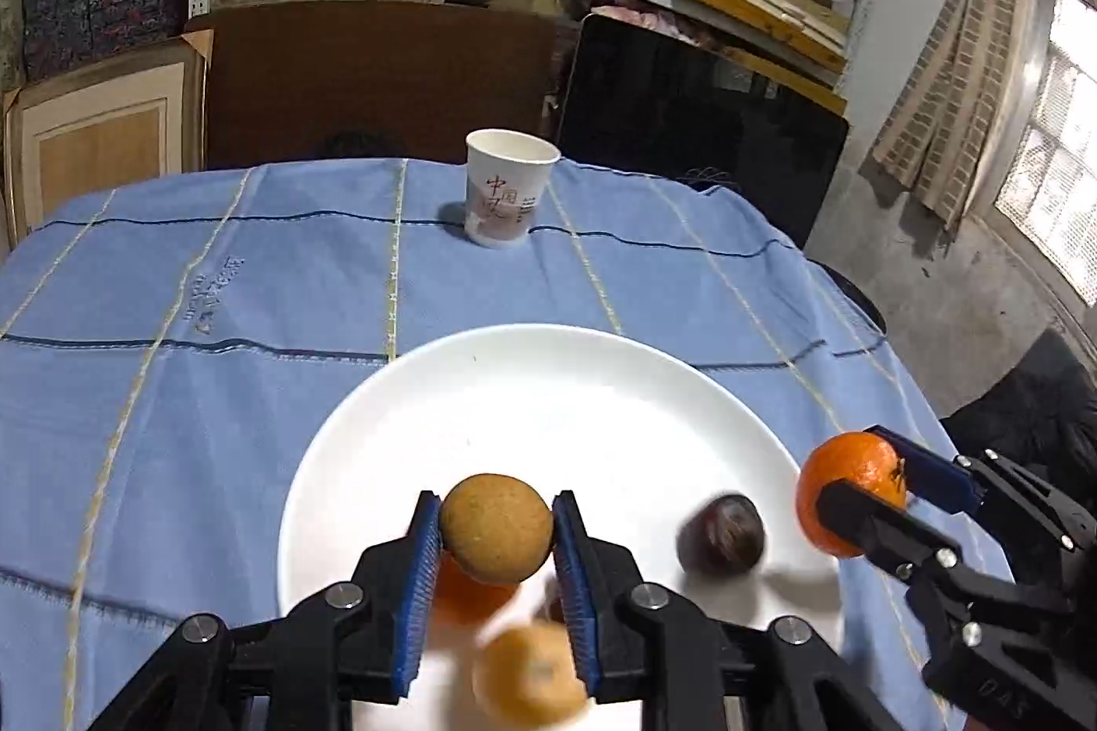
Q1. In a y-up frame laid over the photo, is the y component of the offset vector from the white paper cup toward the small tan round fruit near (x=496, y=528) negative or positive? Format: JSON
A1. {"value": "negative"}

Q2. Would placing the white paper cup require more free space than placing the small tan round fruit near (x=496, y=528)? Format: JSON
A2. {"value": "yes"}

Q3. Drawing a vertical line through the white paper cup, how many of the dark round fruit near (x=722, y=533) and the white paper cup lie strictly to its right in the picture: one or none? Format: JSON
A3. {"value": "one"}

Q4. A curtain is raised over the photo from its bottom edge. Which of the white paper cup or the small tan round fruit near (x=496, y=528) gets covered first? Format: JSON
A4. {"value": "the small tan round fruit"}

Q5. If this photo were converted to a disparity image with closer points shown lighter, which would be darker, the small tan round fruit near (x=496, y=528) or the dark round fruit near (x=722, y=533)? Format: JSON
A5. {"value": "the dark round fruit"}

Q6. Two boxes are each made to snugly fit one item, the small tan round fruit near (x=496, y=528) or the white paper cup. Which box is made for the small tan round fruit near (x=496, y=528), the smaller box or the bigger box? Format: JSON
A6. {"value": "the smaller box"}

